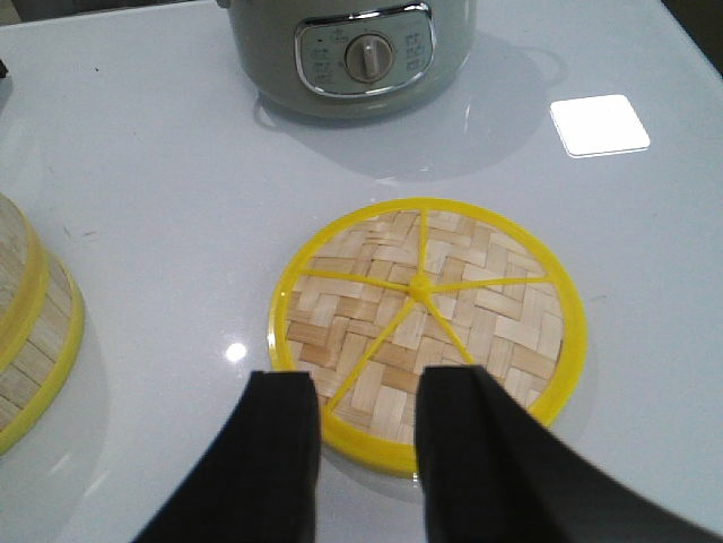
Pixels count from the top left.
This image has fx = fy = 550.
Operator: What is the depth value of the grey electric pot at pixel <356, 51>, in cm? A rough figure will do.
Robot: 47 cm
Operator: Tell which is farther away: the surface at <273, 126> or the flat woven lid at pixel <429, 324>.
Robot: the surface at <273, 126>
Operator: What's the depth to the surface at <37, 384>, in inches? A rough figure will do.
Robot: 15 in
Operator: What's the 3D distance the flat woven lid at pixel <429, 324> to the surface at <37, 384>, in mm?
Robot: 269 mm
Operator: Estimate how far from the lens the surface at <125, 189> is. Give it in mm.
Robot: 525 mm
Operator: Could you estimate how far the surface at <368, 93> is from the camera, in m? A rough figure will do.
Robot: 0.50 m
